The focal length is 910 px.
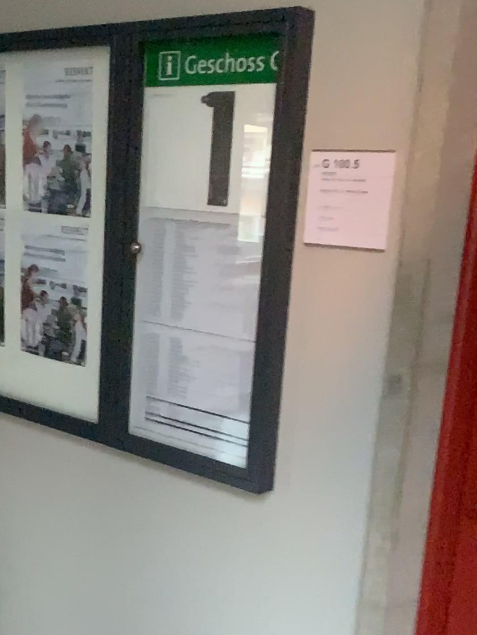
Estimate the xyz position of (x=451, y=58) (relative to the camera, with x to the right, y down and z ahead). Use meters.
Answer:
(0.43, -0.53, 1.91)

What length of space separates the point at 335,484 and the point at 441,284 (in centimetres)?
53

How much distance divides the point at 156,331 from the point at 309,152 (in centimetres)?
66

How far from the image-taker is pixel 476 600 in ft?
6.58

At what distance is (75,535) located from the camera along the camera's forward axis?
107 inches

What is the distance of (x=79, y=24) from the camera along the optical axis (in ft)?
8.29

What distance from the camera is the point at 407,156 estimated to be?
6.40 ft

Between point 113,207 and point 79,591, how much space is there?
118 centimetres

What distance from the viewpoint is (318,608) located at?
218 centimetres

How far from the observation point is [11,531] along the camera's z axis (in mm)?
2908

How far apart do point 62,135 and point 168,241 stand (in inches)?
19.8

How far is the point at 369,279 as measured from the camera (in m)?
2.06

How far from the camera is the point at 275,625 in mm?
2265

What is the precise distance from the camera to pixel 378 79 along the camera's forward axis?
1.99 metres

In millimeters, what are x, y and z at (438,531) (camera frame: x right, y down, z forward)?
(452, 487, 2056)

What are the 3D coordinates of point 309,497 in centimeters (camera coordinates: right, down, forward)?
(17, 43, 217)

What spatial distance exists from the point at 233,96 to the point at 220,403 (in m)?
0.76
